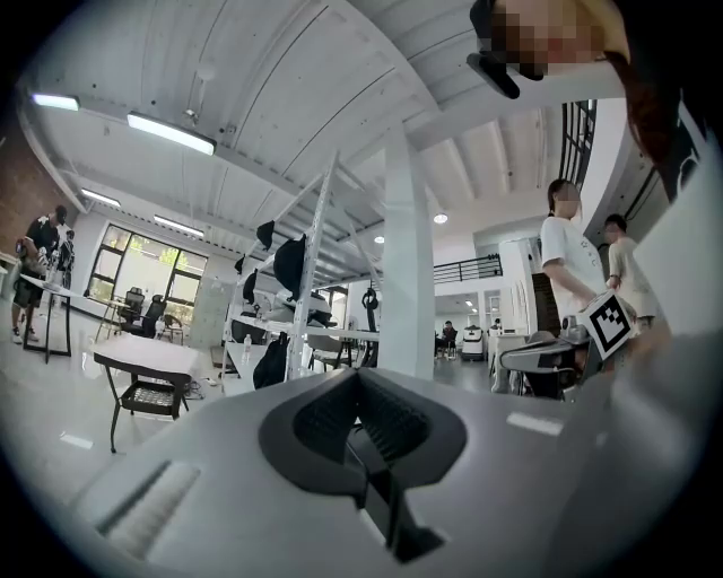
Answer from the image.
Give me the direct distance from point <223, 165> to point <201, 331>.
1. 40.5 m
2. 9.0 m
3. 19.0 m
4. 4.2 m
4.
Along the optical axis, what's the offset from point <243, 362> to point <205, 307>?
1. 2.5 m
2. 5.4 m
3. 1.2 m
1.
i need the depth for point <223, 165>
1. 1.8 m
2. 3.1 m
1.
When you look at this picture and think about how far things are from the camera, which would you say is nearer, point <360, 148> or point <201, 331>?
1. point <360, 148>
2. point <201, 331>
1.
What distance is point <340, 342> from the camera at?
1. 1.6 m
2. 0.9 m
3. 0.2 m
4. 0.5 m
1.
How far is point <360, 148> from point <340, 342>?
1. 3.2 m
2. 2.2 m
2.
